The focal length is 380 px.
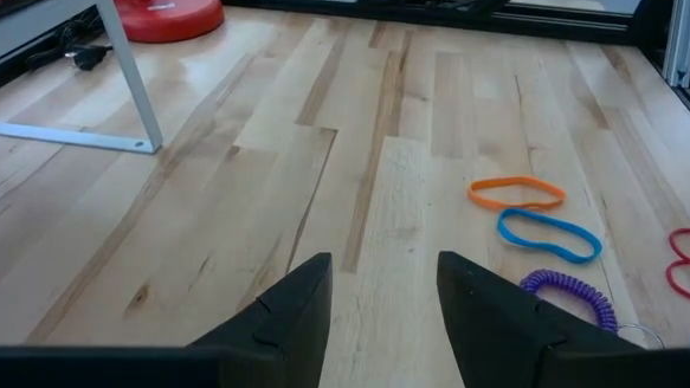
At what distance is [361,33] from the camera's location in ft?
1.736

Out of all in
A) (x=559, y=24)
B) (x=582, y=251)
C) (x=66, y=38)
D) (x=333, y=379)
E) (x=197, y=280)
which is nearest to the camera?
(x=333, y=379)

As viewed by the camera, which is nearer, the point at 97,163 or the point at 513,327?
the point at 513,327

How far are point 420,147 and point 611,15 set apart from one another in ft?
1.388

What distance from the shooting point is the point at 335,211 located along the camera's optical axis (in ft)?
0.958

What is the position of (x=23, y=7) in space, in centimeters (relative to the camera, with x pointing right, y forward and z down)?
(-16.5, 20.0, -9.6)

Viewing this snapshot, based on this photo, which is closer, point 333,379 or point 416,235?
point 333,379

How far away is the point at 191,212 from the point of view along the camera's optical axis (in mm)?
289

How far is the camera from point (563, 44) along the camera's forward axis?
522mm

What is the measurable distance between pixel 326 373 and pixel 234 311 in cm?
6.7

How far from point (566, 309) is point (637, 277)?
0.211 ft

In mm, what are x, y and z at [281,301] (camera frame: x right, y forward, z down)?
(-12, 73, 20)

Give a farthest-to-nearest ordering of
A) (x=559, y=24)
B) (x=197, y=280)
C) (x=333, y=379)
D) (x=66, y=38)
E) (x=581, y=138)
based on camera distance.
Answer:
(x=559, y=24) → (x=66, y=38) → (x=581, y=138) → (x=197, y=280) → (x=333, y=379)

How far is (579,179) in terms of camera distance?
0.323m

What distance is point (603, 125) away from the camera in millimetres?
383

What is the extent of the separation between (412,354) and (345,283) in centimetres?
6.0

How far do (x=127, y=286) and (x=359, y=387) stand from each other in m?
0.157

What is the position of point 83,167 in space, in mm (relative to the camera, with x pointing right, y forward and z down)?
(-219, 323, -22)

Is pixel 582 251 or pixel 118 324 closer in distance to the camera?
pixel 118 324

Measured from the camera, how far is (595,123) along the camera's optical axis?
386 millimetres

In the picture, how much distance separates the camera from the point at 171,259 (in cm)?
25.7

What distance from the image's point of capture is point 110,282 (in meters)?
0.244

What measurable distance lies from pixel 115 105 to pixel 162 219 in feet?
0.600
